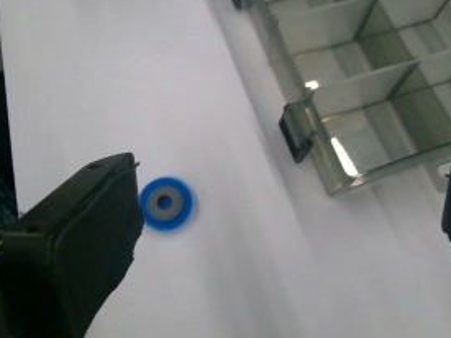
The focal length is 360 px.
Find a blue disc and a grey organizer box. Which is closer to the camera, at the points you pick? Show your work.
Blue disc: at (166, 199), depth ~ 19.1 cm
Grey organizer box: at (441, 18), depth ~ 25.2 cm
Comparison: 19.1 < 25.2
Answer: blue disc
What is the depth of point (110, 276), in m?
0.076
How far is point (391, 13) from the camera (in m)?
0.229
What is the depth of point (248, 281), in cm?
18.2
